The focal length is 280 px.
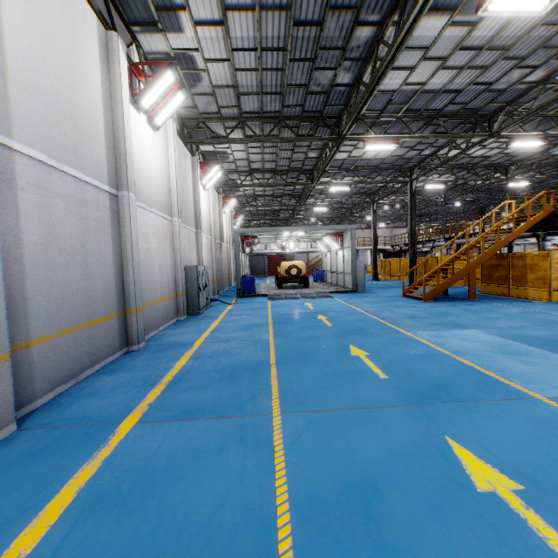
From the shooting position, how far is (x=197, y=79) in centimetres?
1054

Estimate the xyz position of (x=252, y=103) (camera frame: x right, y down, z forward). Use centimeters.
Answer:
(-116, -769, 1221)

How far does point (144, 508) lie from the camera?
248 cm

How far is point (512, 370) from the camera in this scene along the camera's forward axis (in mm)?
5160

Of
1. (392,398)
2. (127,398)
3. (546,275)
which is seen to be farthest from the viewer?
(546,275)

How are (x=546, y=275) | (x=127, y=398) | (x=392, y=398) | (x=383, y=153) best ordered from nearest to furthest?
1. (x=392, y=398)
2. (x=127, y=398)
3. (x=546, y=275)
4. (x=383, y=153)

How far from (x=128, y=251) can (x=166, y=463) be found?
562 centimetres

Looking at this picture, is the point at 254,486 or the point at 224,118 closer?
the point at 254,486

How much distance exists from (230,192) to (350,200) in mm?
14380

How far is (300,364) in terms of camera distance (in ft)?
19.3

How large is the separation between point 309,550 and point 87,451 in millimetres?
2784

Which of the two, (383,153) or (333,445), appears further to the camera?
(383,153)

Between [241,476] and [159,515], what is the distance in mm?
777

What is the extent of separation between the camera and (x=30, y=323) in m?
4.33

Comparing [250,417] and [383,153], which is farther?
[383,153]

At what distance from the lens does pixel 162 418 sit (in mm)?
3969

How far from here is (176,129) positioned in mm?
12203

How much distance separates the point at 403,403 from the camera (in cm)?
412

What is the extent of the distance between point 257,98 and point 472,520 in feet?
45.3

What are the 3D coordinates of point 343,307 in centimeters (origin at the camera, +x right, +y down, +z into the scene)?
(298, 132, 1298)

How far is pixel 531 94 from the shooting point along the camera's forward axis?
12.4 m

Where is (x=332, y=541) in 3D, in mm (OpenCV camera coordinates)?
(408, 1998, 2121)

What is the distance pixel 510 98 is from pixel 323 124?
27.4ft
